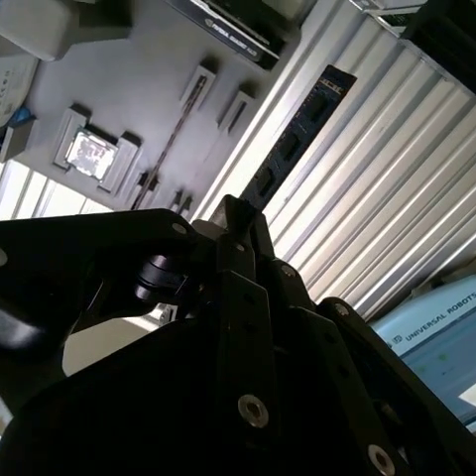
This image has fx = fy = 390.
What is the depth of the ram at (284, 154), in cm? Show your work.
Physical size ≈ 5.7 cm
Endpoints: (251, 203), (342, 71)
Size in pixels = √((342 − 251)² + (203 − 71)²) = 160 px
Distance from the camera = focal length × physical size / size in pixels = 390 × 5.7 / 160 = 13.9 cm
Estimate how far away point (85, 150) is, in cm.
33.2
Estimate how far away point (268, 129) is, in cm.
33.8
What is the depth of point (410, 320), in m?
0.387
